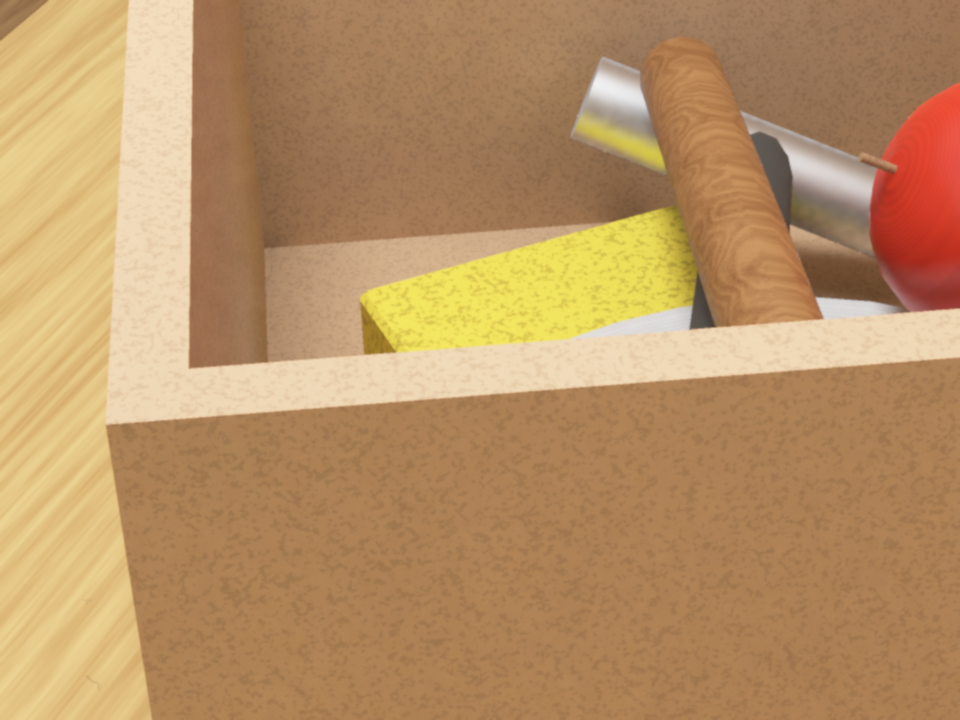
depth from camera for the spot at (761, 70)
(in centimetres) Reply in plain English.
The distance between the camera and the spot at (761, 70) comes out to 77.9 cm.
depth from camera for the spot at (170, 65)
(in centimetres) Reply in plain English.
The distance between the camera and the spot at (170, 65) comes out to 46.6 cm.
depth from camera for the spot at (336, 62)
(in centimetres) Reply in plain English.
The distance between the camera and the spot at (336, 62) comes out to 76.3 cm.
depth from camera for the spot at (910, 137)
(in centimetres) Reply in plain English.
The distance between the camera and the spot at (910, 137) comes out to 63.2 cm.
depth from camera for the spot at (555, 473)
(in centimetres) Reply in plain English.
The distance between the camera and the spot at (555, 473) comes out to 39.2 cm.
depth from camera for the spot at (65, 179)
(in centimetres) Reply in plain English.
The distance between the camera and the spot at (65, 179) comes out to 84.6 cm.
Estimate the distance between the camera and the spot at (868, 306). (in centimetres) Reply in plain English.
The range from the camera to the spot at (868, 306) is 67.7 cm.
